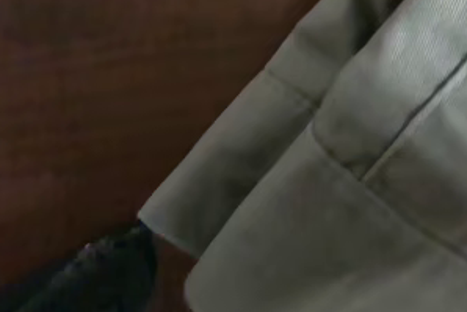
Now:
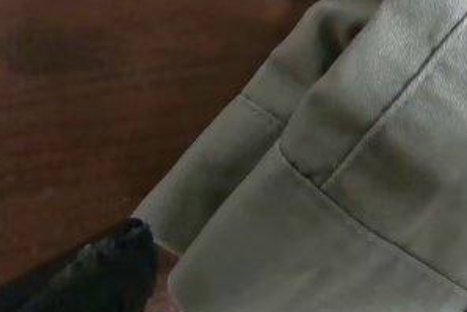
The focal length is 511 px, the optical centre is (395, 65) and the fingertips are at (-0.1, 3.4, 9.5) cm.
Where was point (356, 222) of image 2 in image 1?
[401, 219]
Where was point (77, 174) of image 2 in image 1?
[79, 158]
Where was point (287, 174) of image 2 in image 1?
[322, 163]
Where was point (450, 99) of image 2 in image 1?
out of view
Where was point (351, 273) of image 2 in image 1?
[395, 277]
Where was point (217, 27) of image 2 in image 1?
out of view
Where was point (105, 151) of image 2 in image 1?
[111, 131]
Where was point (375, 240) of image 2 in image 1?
[423, 239]
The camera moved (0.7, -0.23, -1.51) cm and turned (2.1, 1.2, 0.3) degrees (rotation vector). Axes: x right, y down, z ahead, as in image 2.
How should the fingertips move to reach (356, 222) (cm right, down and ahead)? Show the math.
In image 1: (401, 219)
Lens distortion: small
With the camera's turn undone = (401, 219) rotated by (-2.1, -1.2, -0.3) degrees = (391, 240)
Disparity in x = 391 - 356 = 35 px
Pixels from centre = 391 - 395 = -4 px
Depth = (focal length · move right - pixels from centre · move ahead) / disparity = (511 · 0.7 - (-4) · (-1.51)) / 35 = (357.7 - 6.04) / 35 = 351.66 / 35 = 10.0 cm
Right of the camera = (x - centre x) · depth / focal length = (356 - 395) · 10.0 / 511 = -0.8 cm
Down from the camera = (y - centre y) · depth / focal length = (222 - 65) · 10.0 / 511 = 3.1 cm
Offset = (right, down, depth) - fingertips = (-0.8, 3.1, 10.0) - (-0.1, 3.4, 9.5) = (-0.7, -0.3, 0.5) cm
Between the fingers? maybe
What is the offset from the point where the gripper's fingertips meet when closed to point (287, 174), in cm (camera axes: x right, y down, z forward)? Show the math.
In image 1: (322, 163)
Lens distortion: small
With the camera's turn undone = (322, 163) rotated by (-2.1, -1.2, -0.3) degrees = (311, 183)
Disparity in x = 311 - 287 = 24 px
Pixels from centre = 311 - 395 = -84 px
Depth = (focal length · move right - pixels from centre · move ahead) / disparity = (511 · 0.7 - (-84) · (-1.51)) / 24 = (357.7 - 126.84) / 24 = 230.86 / 24 = 9.6 cm
Right of the camera = (x - centre x) · depth / focal length = (287 - 395) · 9.6 / 511 = -2.0 cm
Down from the camera = (y - centre y) · depth / focal length = (174 - 65) · 9.6 / 511 = 2.0 cm
Offset = (right, down, depth) - fingertips = (-2.0, 2.0, 9.6) - (-0.1, 3.4, 9.5) = (-1.9, -1.4, 0.1) cm
Between the fingers? maybe
